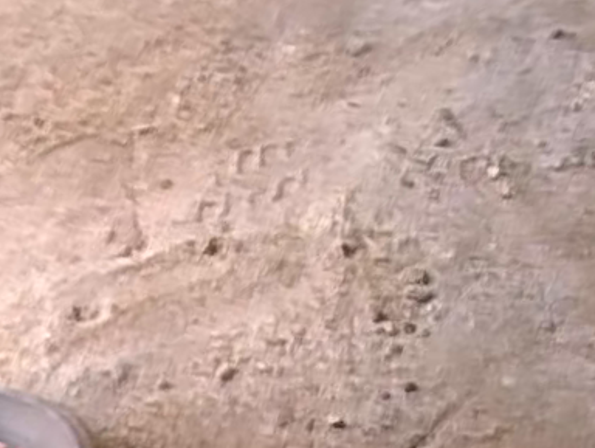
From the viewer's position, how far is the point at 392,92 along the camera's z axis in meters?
0.681

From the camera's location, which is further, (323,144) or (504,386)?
(323,144)

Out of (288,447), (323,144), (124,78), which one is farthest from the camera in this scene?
(124,78)

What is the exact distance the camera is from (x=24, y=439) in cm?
45.3

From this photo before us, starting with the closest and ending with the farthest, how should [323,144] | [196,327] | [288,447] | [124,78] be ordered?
1. [288,447]
2. [196,327]
3. [323,144]
4. [124,78]

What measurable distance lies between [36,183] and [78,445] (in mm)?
227

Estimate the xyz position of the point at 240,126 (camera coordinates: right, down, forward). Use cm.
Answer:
(-3.5, -6.0, 65.1)

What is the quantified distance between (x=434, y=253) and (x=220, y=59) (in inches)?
9.14

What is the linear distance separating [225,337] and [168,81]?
0.762 feet

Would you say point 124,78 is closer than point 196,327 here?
No

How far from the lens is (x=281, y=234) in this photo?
577mm

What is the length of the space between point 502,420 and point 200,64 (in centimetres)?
34.0

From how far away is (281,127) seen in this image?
650mm

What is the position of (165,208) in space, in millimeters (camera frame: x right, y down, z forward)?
(-75, -9, 601)

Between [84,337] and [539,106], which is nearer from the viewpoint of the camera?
[84,337]

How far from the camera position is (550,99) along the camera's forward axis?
0.667 meters

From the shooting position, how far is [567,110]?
2.155 ft

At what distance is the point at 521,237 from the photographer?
57.5 centimetres

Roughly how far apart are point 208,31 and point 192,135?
11.6 centimetres

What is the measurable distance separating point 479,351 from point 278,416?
105 mm

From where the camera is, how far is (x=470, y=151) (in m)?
0.623

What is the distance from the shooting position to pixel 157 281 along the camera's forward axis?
55.4cm

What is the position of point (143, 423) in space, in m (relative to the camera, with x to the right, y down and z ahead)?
(-0.072, 0.093, 0.493)
